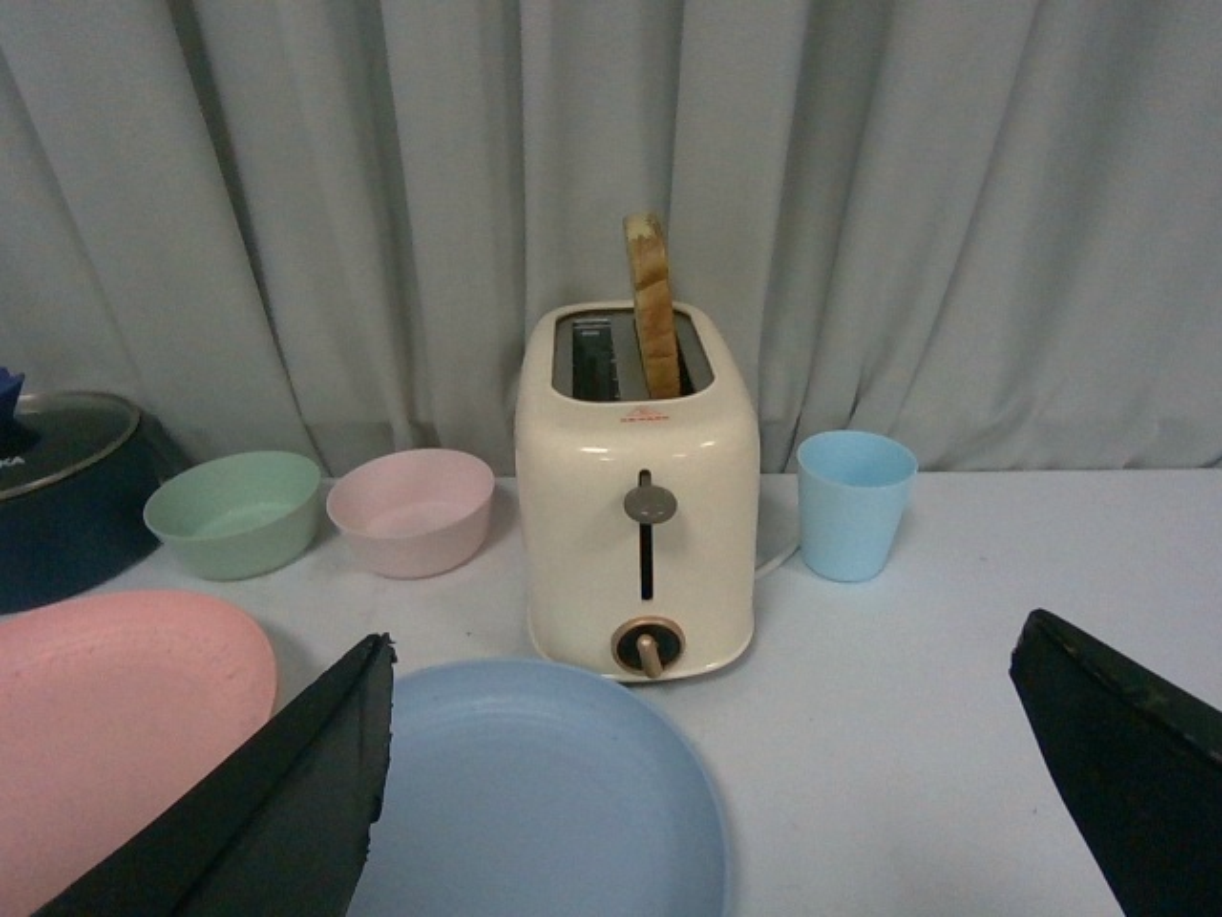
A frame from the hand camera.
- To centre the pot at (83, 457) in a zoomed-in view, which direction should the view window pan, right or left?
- Left.
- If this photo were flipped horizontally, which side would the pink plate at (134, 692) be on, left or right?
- Right.
